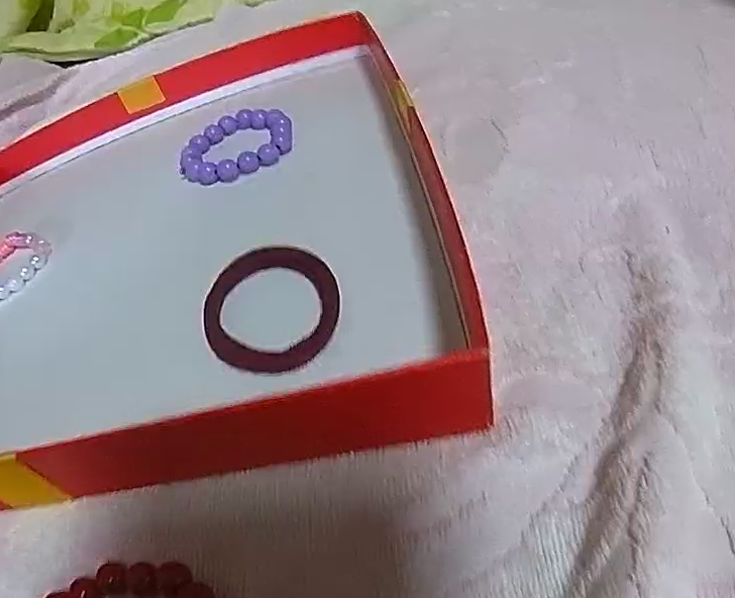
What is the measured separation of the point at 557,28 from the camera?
0.359 meters

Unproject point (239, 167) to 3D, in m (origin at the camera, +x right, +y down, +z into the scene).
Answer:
(-0.053, -0.060, 0.270)

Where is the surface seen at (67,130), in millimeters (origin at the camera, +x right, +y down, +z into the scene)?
(-179, -117, 355)

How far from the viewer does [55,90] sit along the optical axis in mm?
539

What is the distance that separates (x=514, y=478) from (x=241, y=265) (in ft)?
0.403

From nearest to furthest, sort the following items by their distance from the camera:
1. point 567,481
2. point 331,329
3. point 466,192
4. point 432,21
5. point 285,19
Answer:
point 567,481 < point 331,329 < point 466,192 < point 432,21 < point 285,19

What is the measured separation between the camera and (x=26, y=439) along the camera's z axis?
185mm

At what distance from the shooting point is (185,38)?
533 mm

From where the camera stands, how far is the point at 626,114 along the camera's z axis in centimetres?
27.0

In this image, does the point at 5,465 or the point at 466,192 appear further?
the point at 466,192

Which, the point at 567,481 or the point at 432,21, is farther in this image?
the point at 432,21

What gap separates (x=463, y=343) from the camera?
17.6 cm

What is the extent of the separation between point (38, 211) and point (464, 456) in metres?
0.278

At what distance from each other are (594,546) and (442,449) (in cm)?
4.6

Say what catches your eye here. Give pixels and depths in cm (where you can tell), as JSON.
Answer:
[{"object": "purple bracelet", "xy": [237, 143]}, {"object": "red bead bracelet", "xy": [136, 576]}, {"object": "small pink-white bracelet", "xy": [21, 241]}, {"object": "maroon ring", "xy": [271, 368]}, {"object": "red box", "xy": [259, 425], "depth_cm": 14.7}]

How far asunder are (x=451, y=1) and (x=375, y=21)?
0.065m

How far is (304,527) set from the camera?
0.145 m

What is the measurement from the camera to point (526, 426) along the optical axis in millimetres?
155
